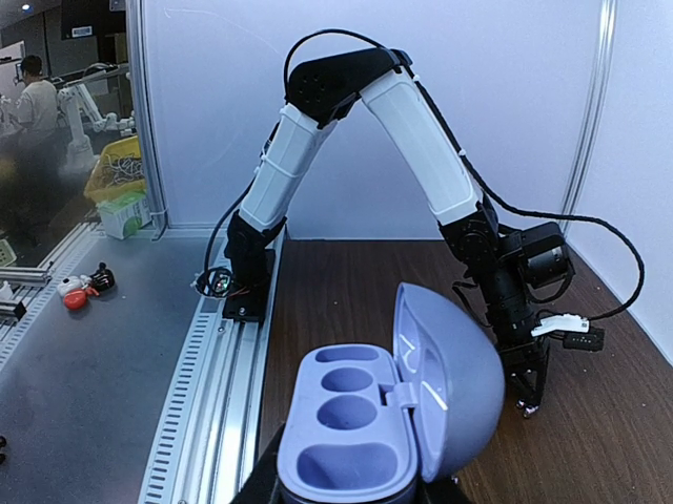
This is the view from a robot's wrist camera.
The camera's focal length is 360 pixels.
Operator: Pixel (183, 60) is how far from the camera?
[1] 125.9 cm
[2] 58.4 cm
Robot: 2
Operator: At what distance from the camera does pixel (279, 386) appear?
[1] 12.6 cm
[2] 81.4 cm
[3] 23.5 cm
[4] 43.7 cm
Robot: 4
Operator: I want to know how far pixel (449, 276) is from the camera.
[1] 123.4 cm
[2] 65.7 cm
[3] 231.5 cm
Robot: 2
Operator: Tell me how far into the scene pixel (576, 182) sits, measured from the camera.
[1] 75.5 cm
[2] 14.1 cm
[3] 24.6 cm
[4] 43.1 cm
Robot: 1
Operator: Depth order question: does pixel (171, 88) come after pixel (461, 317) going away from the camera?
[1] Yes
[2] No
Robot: 1
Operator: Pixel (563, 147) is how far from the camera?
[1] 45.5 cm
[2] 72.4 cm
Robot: 2
